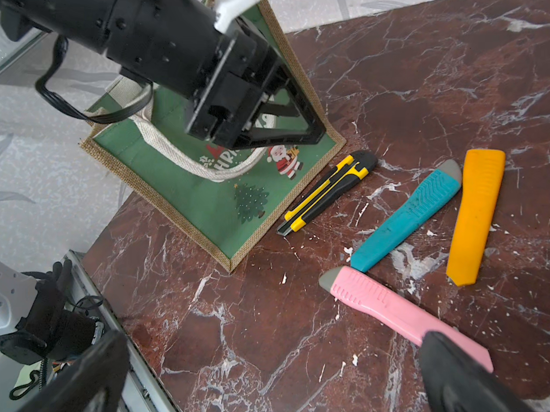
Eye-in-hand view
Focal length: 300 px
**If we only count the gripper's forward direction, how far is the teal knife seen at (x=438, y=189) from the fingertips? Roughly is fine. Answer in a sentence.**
Only counting the approach direction, the teal knife seen at (x=438, y=189) is forward of the fingertip plane by 22 cm.

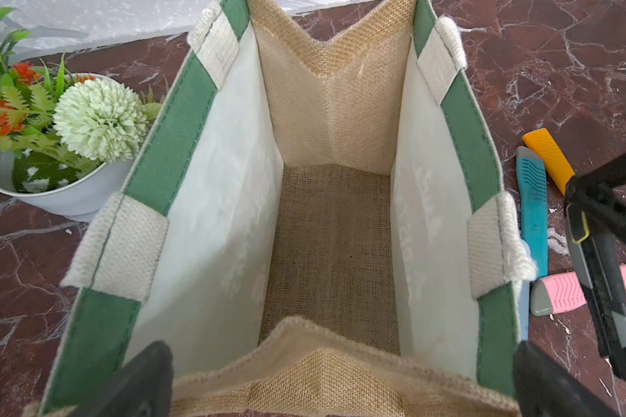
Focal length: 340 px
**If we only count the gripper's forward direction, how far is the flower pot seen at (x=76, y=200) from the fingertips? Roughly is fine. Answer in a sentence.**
Only counting the approach direction, the flower pot seen at (x=76, y=200) is forward of the fingertip plane by 19 cm.

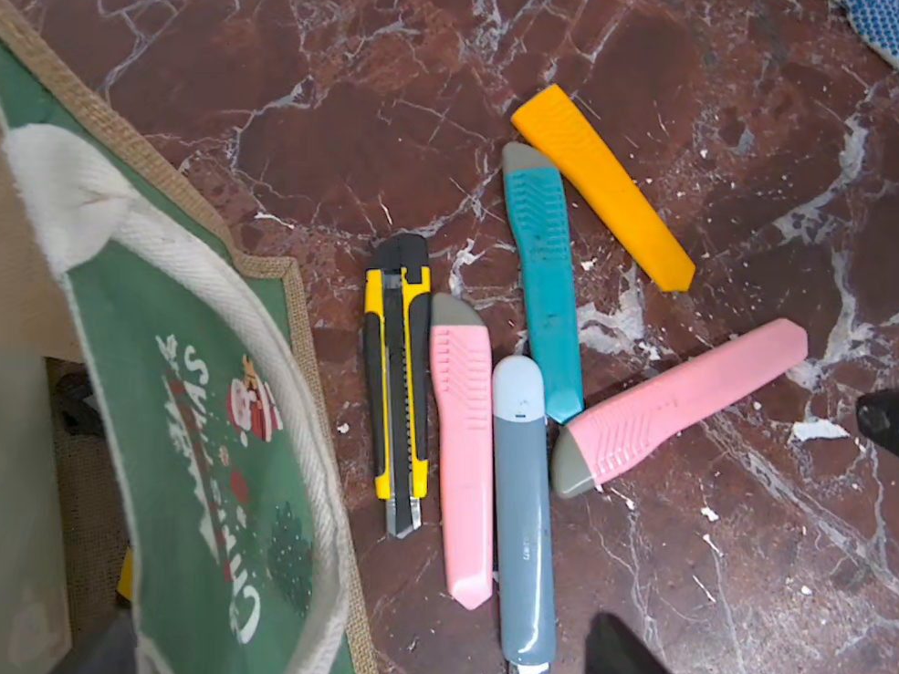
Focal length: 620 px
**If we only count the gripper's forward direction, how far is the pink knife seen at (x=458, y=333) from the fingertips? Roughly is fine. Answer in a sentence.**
Only counting the approach direction, the pink knife seen at (x=458, y=333) is forward of the fingertip plane by 24 cm.

